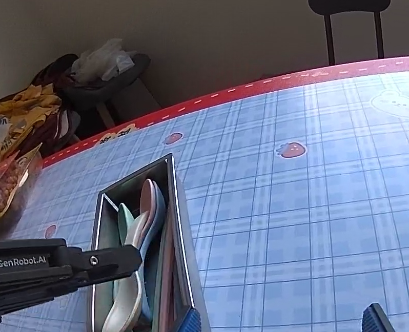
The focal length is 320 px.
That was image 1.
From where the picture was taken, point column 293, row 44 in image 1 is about 1070mm away.
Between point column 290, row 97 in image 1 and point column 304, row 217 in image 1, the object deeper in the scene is point column 290, row 97 in image 1.
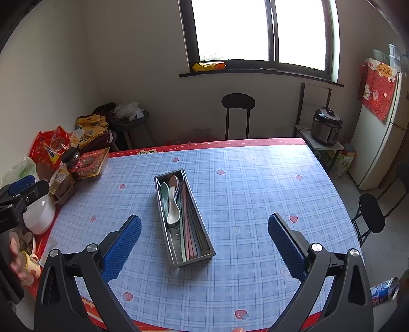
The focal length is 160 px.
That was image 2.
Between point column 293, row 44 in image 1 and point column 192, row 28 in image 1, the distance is 373mm.
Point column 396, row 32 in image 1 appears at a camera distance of 936mm.
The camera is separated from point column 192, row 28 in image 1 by 1114mm.
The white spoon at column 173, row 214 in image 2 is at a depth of 388mm.
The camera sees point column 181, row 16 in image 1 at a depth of 1086mm.
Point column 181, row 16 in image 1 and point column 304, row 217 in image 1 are 1050mm apart.
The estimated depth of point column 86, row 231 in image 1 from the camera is 376mm.
